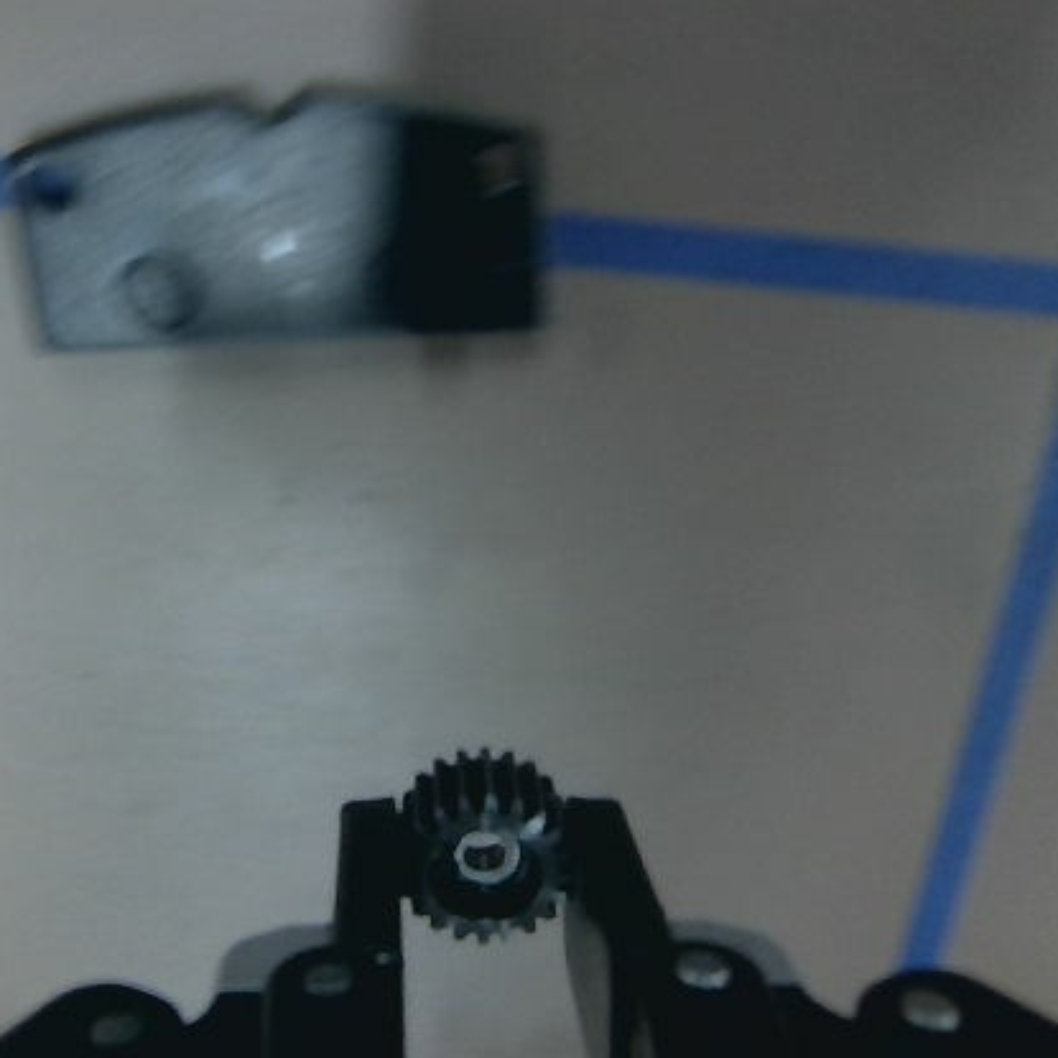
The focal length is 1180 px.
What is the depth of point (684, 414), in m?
0.222
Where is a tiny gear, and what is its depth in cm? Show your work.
Location: (480, 814)
Endpoints: (424, 852), (555, 838)
Size in the image = √((555 - 424)² + (852 - 838)²) = 132 px
Real size ≈ 1.6 cm
Distance = focal length × real size / size in the image = 1180 × 1.6 / 132 = 14.3 cm
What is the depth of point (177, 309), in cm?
20.3
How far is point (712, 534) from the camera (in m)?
0.231
